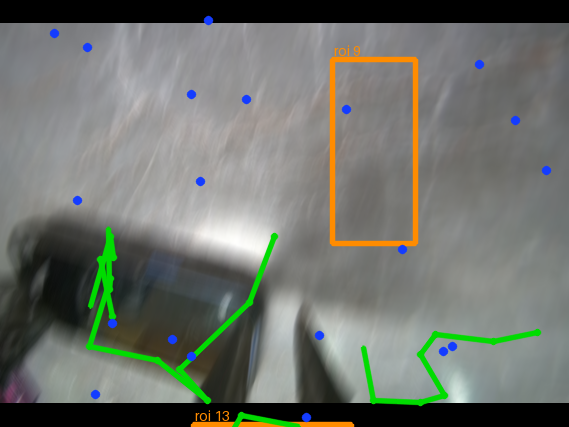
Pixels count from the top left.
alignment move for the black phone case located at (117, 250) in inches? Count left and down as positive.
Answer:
(3.3, -0.5)
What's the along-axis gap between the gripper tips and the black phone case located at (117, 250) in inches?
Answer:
1.4
